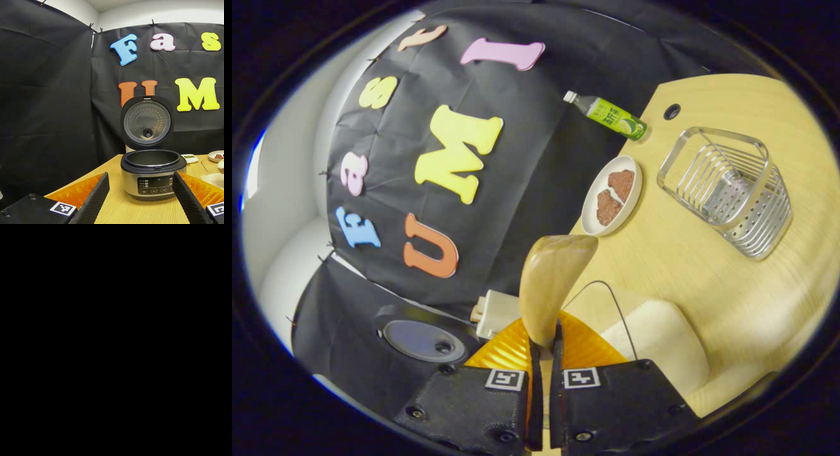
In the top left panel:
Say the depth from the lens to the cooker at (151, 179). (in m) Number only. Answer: 0.338
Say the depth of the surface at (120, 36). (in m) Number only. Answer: 1.210
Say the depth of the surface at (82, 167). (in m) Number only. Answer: 1.037
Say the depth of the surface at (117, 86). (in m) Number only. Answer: 1.158
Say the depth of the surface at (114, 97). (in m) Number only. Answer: 1.143
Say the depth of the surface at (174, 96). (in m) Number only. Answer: 0.988
